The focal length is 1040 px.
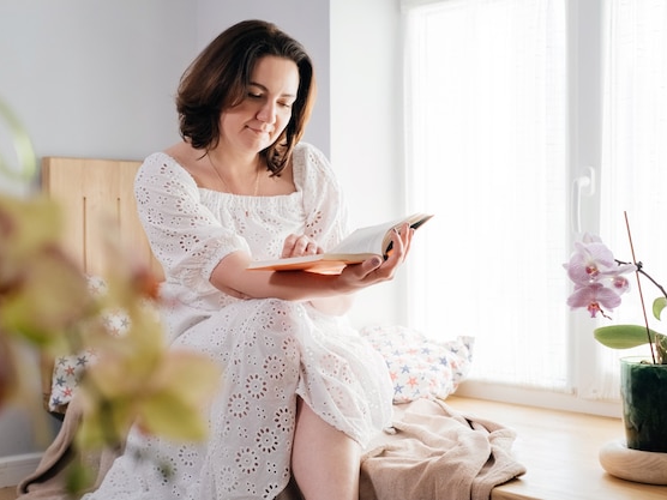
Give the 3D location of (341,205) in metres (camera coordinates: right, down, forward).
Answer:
(0.02, -0.11, 2.46)

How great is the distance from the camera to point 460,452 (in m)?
2.08

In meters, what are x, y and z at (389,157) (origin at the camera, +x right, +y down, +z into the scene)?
(0.18, -0.30, 3.36)

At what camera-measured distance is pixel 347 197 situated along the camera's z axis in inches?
126

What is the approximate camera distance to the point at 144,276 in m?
0.24

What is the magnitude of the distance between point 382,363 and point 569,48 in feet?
3.77

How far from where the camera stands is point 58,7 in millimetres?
3230

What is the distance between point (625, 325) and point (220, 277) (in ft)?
2.75

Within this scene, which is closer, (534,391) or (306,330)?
(306,330)

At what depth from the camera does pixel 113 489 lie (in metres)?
2.18

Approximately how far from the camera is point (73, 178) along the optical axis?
3206 mm

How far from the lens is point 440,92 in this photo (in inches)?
128

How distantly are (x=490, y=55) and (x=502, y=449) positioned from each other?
137 cm

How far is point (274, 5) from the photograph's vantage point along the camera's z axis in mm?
3352

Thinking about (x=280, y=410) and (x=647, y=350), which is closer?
(x=280, y=410)

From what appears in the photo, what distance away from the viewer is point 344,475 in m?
2.00

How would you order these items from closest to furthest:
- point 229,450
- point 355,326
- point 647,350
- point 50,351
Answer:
point 50,351 < point 229,450 < point 647,350 < point 355,326

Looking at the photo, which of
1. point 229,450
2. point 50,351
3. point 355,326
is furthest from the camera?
point 355,326

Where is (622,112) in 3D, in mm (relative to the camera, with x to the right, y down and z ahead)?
(769, -368, 2763)

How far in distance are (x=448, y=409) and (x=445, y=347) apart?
20.5 inches

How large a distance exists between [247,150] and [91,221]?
3.54ft

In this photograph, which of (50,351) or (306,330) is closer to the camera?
(50,351)

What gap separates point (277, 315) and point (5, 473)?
1473mm
